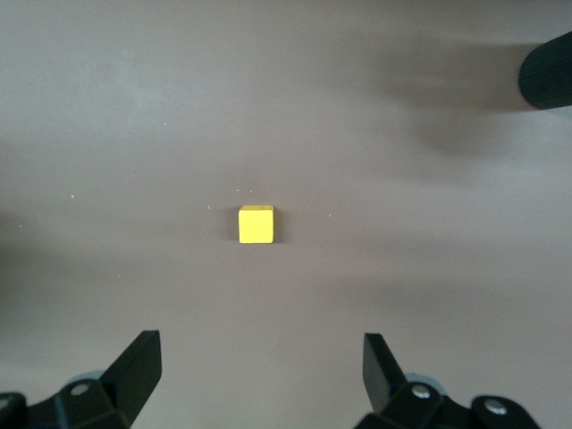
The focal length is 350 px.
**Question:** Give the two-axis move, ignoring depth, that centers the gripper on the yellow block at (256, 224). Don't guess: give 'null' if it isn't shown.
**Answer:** 0.032 metres left, 0.007 metres up.

